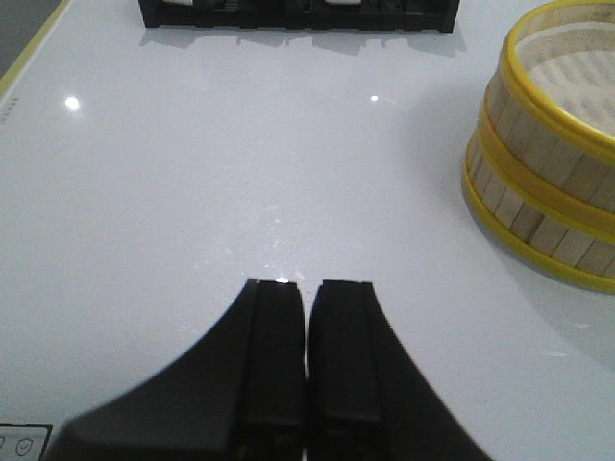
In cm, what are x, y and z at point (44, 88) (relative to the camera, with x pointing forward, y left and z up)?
(53.6, 29.7, 13.6)

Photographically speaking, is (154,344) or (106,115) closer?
(154,344)

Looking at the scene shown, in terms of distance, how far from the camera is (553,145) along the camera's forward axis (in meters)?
0.32

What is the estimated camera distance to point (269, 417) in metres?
0.07

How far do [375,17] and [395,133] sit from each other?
0.21 meters

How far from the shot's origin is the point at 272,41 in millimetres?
606

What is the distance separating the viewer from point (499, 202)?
381 millimetres

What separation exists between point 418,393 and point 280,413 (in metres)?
0.02

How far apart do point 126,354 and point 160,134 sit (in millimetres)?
236

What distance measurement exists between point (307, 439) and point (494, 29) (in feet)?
2.15

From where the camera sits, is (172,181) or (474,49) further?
(474,49)

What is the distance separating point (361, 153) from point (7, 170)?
339 mm

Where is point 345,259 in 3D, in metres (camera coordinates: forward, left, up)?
(0.384, -0.030, -0.041)

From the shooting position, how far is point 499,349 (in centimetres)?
33.5

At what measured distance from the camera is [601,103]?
1.206 ft

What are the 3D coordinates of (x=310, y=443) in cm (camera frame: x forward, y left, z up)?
(8.3, 0.0, -4.1)

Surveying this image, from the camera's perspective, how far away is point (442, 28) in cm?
61.3

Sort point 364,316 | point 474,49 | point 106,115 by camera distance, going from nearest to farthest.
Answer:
point 364,316 → point 106,115 → point 474,49

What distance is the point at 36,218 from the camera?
41.0 centimetres

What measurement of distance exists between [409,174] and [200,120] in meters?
0.23

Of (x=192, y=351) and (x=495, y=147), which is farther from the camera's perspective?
(x=495, y=147)

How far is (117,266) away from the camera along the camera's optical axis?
0.38 metres

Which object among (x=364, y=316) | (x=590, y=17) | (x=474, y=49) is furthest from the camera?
(x=474, y=49)
